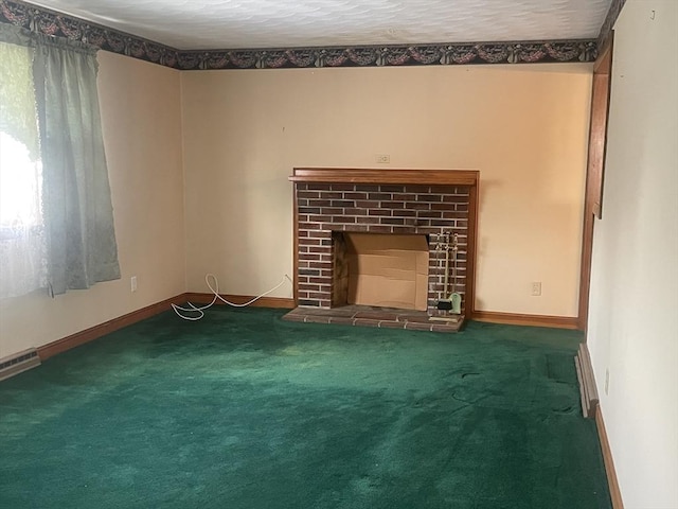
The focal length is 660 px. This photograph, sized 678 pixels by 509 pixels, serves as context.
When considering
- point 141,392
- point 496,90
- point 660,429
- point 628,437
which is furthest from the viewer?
point 496,90

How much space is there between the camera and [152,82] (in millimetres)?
5473

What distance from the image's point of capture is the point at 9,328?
4.05 m

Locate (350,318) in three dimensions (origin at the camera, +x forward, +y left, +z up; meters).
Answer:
(5.39, -0.09, -0.52)

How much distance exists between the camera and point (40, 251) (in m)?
4.20

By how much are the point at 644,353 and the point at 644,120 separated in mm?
850

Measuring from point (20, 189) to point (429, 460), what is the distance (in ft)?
9.55

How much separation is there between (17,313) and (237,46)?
110 inches

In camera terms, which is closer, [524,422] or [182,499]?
[182,499]

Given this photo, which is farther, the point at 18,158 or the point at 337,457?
the point at 18,158

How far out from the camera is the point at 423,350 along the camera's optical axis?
4598mm

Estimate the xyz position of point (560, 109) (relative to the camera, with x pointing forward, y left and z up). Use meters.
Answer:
(5.15, -1.73, 1.13)

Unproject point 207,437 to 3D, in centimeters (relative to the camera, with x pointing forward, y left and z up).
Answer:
(313, 62, -86)

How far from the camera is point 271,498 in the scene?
8.45 feet

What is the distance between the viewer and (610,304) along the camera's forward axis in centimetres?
315

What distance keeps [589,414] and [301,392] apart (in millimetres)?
1540

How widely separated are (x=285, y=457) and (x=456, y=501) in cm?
78

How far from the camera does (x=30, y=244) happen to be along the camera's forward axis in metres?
4.11

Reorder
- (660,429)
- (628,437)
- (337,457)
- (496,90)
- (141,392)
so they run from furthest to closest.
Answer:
(496,90) → (141,392) → (337,457) → (628,437) → (660,429)

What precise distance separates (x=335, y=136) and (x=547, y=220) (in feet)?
6.16

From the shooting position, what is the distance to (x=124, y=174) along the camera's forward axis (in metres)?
5.16

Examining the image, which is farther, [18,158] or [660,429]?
[18,158]

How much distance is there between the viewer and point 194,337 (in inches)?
193
